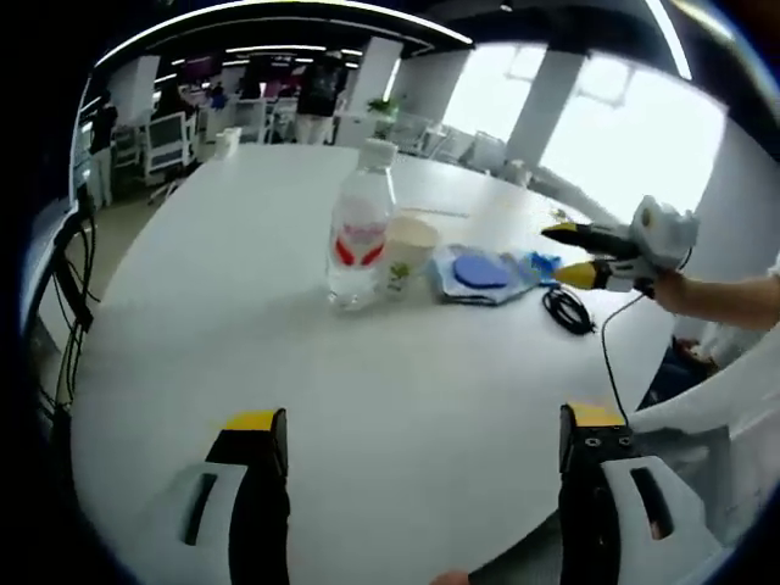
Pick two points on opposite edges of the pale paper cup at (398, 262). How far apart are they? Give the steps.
Actual size ≈ 9.9 cm
Edges: (383, 293), (420, 220)
Size in pixels = sqrt((420 - 383)^2 + (293 - 220)^2) = 82 px
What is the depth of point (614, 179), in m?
1.694
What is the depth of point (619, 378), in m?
0.334
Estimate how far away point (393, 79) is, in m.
4.134
